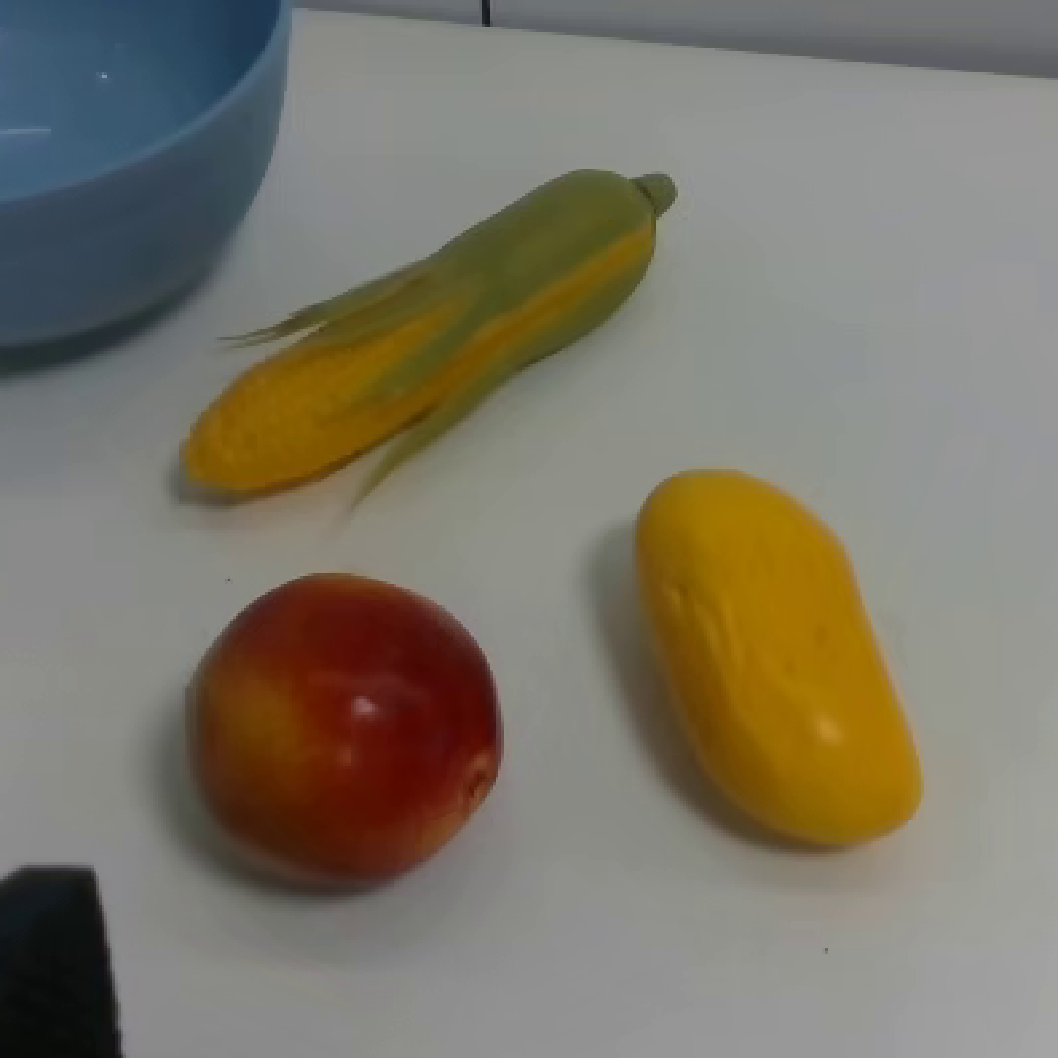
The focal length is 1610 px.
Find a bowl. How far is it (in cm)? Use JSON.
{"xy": [36, 145], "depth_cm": 59.2}
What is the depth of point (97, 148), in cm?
59.3
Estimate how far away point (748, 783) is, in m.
0.423
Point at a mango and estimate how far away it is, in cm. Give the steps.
Pixel: (778, 657)
Endpoints: (703, 471), (835, 848)
Size in the image = √((835 − 703)² + (848 − 471)²) = 399 px
Real size ≈ 11.4 cm
Depth = focal length × real size ÷ size in the image = 1610 × 11.4 ÷ 399 = 46.0 cm
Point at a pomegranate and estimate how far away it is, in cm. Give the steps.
Pixel: (344, 724)
Endpoints: (234, 837), (452, 619)
Size in the image = √((452 − 234)² + (837 − 619)²) = 308 px
Real size ≈ 7.5 cm
Depth = focal length × real size ÷ size in the image = 1610 × 7.5 ÷ 308 = 39.2 cm
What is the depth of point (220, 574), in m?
0.492
